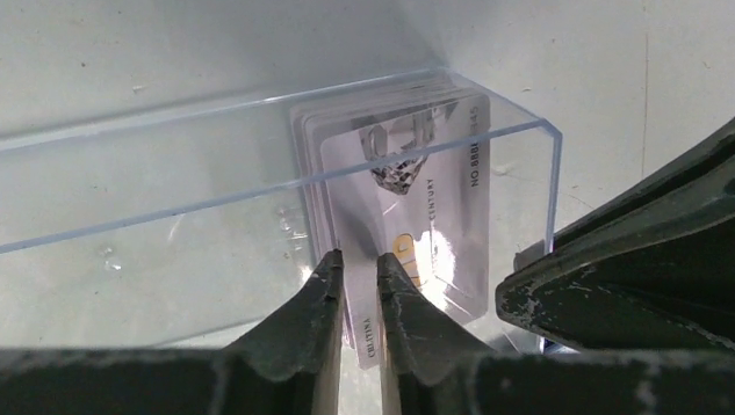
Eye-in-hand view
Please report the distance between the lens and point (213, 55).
149 mm
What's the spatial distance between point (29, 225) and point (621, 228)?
174 mm
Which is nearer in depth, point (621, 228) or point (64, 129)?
point (621, 228)
